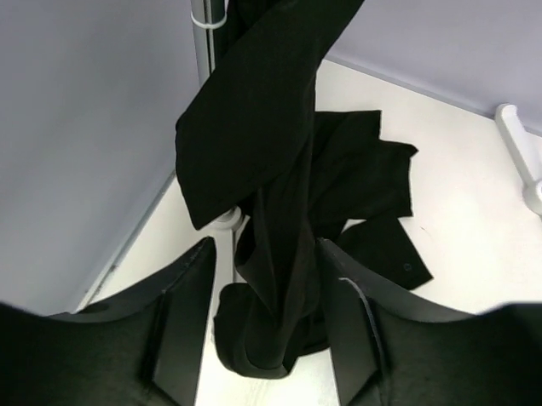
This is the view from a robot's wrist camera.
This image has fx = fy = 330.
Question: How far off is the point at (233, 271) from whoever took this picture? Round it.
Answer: 19 inches.

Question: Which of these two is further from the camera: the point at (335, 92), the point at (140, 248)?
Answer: The point at (335, 92).

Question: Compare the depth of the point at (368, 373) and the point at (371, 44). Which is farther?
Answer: The point at (371, 44).

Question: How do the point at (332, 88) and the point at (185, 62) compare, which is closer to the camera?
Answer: The point at (185, 62).

